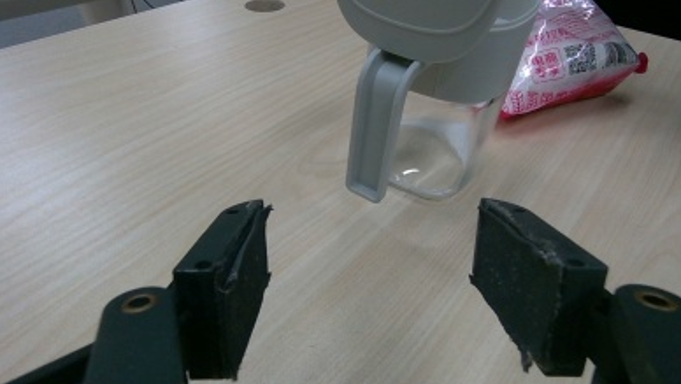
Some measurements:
Depth check: which is nearer the camera, the spot at column 244, row 334 or the jar at column 439, row 120?
Answer:
The spot at column 244, row 334 is closer to the camera.
The spot at column 316, row 28 — depth?
Answer:
About 41.7 cm from the camera.
What distance separates the spot at column 244, row 334 from the jar at column 439, row 120?
Answer:
Approximately 24.6 cm.
Next, the distance between the spot at column 193, row 281 and the spot at column 408, row 53.
Answer:
roughly 12.8 cm
Which one is more distant from the lens: the spot at column 408, row 53 or the spot at column 529, row 160?
Answer:
It's the spot at column 529, row 160.
Give me the direct distance from the spot at column 13, row 111 to the spot at column 332, row 197.
Answer:
Estimated: 25.0 cm.
the camera and the spot at column 332, row 197 more than 30 cm apart? Return a boolean.
Answer:
False
Estimate the real-world distance between the spot at column 316, row 28 and the spot at column 529, row 160.
Answer:
The distance is about 27.1 cm.
